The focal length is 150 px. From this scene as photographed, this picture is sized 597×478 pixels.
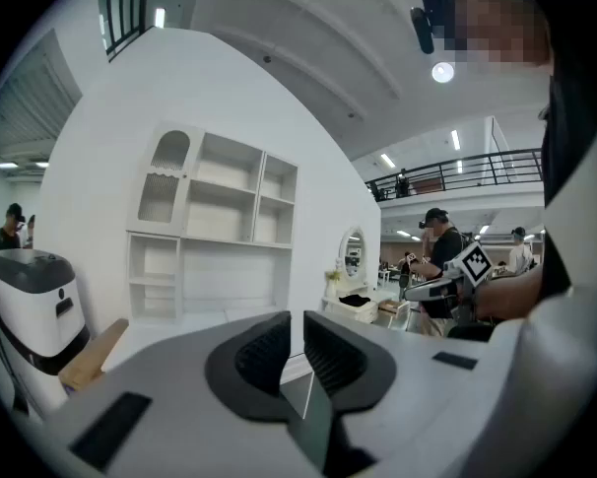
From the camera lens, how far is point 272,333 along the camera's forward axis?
0.082 m

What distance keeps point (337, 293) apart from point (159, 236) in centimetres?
156.8

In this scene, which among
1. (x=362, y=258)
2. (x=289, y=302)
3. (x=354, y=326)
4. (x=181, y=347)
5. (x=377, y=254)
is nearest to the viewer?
(x=181, y=347)

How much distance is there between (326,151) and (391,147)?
4.519m

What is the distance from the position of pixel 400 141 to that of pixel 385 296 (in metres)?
5.040

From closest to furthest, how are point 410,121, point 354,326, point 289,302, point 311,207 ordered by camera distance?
point 354,326 → point 289,302 → point 311,207 → point 410,121

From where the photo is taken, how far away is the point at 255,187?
0.891 metres

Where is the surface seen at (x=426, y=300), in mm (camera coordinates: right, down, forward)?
(261, 124, 237)

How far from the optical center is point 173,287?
2.010ft

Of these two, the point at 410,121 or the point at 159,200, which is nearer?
the point at 159,200

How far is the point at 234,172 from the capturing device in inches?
39.89

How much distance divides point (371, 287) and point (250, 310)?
1.619 meters

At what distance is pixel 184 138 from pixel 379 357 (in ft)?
3.540

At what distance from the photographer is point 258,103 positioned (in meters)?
1.081

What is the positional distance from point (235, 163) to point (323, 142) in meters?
1.130

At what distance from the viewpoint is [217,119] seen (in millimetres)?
885

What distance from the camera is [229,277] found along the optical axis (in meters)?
0.993

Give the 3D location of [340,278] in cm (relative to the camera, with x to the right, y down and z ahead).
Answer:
(46.7, 43.9, 159.2)

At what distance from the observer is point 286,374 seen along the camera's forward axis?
0.592 meters

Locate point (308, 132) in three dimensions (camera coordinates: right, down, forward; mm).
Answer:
(120, -1188, 1450)

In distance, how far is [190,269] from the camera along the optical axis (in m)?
0.847

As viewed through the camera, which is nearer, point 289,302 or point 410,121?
point 289,302

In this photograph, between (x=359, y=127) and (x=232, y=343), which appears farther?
(x=359, y=127)
